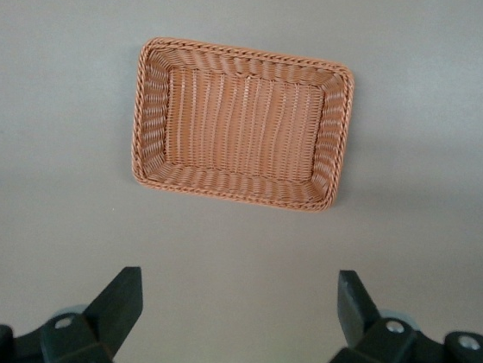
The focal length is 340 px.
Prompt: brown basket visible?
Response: yep

